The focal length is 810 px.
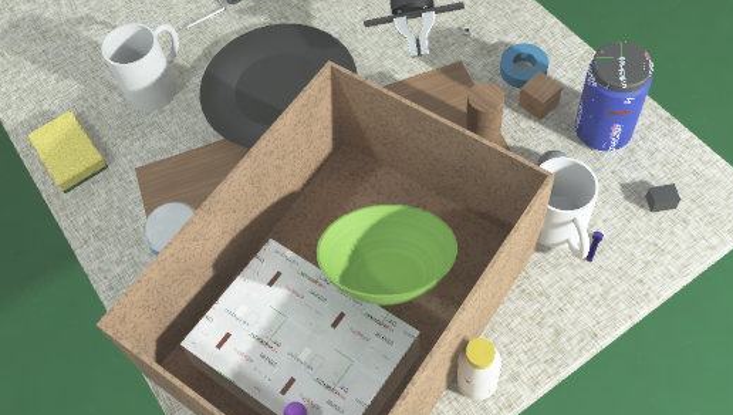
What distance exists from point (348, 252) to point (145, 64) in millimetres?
401

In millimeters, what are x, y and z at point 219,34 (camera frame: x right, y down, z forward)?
(-225, -264, 1227)

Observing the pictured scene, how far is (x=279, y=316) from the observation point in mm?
919

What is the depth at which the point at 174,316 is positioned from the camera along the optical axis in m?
0.941

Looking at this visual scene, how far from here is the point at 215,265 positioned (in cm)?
96.5

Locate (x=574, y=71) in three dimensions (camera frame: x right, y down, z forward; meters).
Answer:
(0.293, -0.191, 1.142)

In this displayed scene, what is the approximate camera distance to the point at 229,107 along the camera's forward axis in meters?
1.147

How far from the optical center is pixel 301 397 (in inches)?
34.22

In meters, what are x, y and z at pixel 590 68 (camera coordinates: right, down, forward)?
(0.273, -0.169, 0.990)

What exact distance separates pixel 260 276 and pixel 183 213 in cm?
11.4

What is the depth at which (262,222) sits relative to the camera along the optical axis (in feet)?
3.332

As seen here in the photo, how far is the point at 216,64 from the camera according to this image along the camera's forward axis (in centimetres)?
117.9

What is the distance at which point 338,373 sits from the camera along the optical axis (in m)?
0.881

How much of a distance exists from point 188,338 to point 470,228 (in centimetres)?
37.2

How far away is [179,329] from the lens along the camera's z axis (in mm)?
968

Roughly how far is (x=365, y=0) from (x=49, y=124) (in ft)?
1.644

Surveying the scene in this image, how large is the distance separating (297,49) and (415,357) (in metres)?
0.501
